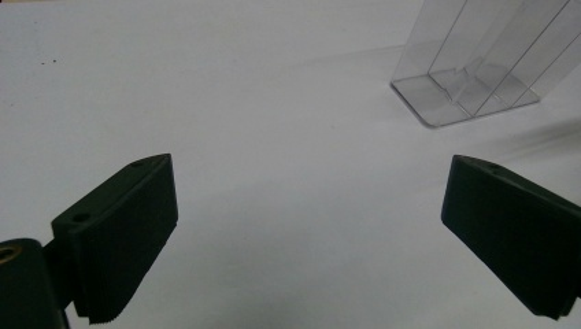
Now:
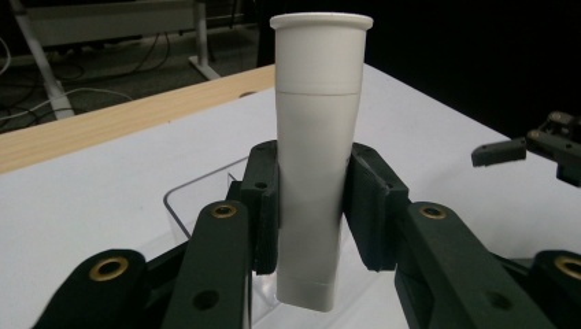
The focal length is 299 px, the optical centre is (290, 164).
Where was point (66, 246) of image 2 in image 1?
[287, 39]
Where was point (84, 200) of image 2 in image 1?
[295, 15]
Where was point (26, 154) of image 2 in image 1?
out of view
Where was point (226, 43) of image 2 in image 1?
out of view
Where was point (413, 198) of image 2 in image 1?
out of view
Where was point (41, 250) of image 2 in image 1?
[270, 37]
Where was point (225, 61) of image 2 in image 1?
out of view
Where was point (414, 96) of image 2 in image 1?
out of view
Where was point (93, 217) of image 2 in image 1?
[305, 26]
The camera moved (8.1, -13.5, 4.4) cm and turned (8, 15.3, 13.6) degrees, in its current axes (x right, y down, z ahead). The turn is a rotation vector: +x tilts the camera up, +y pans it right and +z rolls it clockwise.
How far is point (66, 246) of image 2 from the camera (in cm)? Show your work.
In image 1: (287, 39)
Lens distortion: small
With the camera's turn undone = (287, 39) rotated by (-8, -15.3, -13.6) degrees = (183, 94)
Shift in y = 94 − 246 = -152 px
Pixels from centre = 94 − 164 = -70 px
Depth = (focal length × move down − pixels from centre × move ahead) / shift = (299 × (-13.5) − (-70) × 4.4) / (-152) = (-4036.5 − (-308)) / (-152) = -3728.5 / (-152) = 24.5 cm
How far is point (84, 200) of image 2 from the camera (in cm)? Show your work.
In image 1: (295, 15)
Lens distortion: small
With the camera's turn undone = (295, 15) rotated by (-8, -15.3, -13.6) degrees = (186, 71)
Shift in y = 71 − 200 = -129 px
Pixels from centre = 71 − 164 = -93 px
Depth = (focal length × move down − pixels from centre × move ahead) / shift = (299 × (-13.5) − (-93) × 4.4) / (-129) = (-4036.5 − (-409.2)) / (-129) = -3627.3 / (-129) = 28.1 cm
